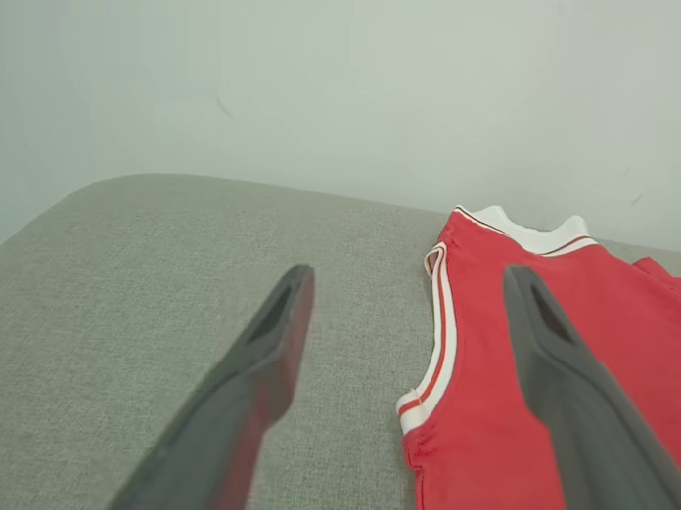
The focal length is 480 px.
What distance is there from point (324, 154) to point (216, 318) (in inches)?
14.40

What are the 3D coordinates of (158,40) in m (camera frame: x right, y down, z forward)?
(-0.215, -0.255, 0.579)

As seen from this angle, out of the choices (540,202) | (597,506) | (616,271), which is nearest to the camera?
(597,506)

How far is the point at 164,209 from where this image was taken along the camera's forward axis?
425 mm

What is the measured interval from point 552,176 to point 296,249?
1.317 ft

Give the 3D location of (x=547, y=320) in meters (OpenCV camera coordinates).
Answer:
(0.039, 0.012, 0.087)

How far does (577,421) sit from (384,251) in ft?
1.053

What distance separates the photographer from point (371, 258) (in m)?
0.377

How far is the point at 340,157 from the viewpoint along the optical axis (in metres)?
0.627

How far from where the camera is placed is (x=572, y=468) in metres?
0.068

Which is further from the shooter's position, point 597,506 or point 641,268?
point 641,268

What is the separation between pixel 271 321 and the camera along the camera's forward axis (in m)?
0.091

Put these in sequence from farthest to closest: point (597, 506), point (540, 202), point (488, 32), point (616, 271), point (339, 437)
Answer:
point (540, 202) → point (488, 32) → point (616, 271) → point (339, 437) → point (597, 506)

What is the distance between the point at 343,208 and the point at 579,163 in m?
0.352

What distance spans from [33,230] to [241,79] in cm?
29.7

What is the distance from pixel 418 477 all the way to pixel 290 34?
0.499 metres

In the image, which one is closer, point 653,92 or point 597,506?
point 597,506

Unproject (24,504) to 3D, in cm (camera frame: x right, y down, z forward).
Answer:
(-13.2, 10.5, 21.8)

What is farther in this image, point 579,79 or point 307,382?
point 579,79

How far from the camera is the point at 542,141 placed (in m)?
0.585

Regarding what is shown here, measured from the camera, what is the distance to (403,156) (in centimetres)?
61.7

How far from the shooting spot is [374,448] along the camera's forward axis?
0.242 meters

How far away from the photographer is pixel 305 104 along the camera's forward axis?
596 millimetres
